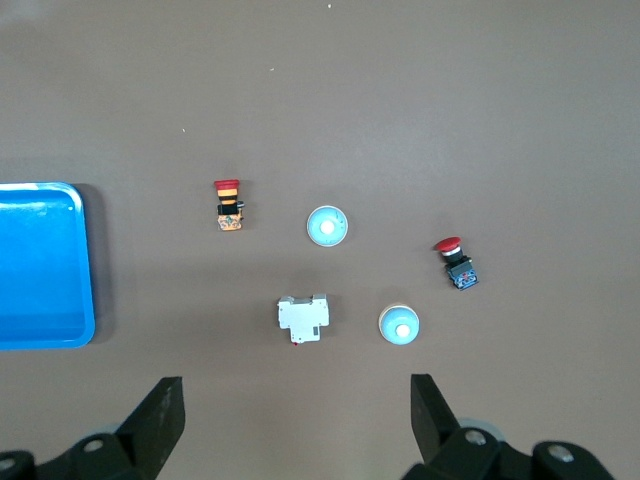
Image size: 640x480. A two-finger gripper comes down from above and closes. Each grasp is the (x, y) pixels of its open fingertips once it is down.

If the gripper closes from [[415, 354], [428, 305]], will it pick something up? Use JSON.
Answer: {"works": false, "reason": "slips"}

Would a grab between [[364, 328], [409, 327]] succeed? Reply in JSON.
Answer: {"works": false, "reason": "finger_hits_object"}

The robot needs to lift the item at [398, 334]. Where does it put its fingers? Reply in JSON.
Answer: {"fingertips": [[376, 334], [420, 311]]}

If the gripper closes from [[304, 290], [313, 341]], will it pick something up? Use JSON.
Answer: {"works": true}

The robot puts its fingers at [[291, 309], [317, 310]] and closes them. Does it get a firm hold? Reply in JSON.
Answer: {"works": false, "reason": "too_narrow"}

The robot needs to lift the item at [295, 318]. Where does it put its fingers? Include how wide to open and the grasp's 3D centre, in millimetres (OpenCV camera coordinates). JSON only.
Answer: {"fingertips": [[277, 318], [332, 314]], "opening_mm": 90, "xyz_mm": [-28, 120, 622]}

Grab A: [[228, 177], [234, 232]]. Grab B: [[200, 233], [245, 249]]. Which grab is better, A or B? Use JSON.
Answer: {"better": "A", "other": "misses"}

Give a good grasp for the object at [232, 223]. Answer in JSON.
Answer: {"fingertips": [[214, 206], [251, 203]]}

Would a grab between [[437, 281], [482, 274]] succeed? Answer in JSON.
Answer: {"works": true}

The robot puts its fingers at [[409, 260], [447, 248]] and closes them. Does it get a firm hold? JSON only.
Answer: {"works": false, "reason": "finger_hits_object"}

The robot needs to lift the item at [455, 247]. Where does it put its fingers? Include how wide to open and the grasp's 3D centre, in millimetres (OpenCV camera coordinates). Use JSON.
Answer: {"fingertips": [[437, 269], [472, 255]], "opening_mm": 57, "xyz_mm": [209, 33, 610]}

